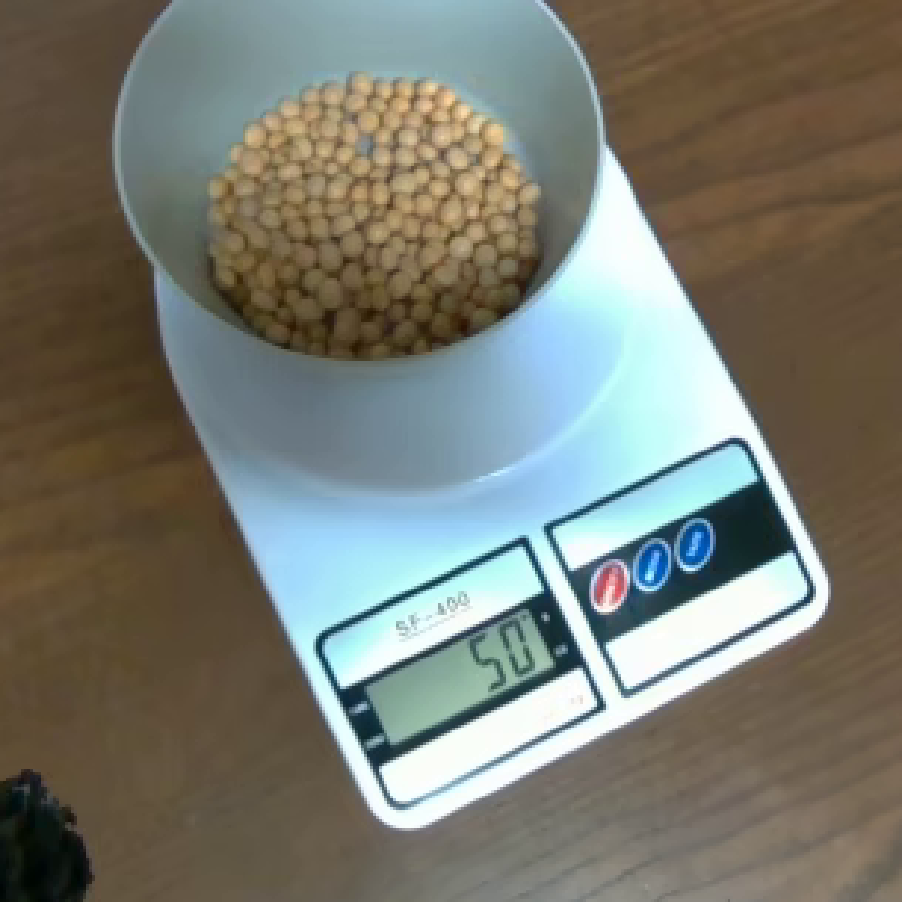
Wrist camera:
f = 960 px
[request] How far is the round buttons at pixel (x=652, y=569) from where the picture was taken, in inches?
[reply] 11.3
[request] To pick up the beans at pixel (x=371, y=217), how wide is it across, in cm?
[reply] 9.3
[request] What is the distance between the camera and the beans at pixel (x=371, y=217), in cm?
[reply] 26.9
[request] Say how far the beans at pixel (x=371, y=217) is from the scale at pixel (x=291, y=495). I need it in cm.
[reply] 8.2
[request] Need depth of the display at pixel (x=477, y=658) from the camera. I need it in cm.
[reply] 27.8
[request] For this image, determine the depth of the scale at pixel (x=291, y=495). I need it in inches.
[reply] 10.9
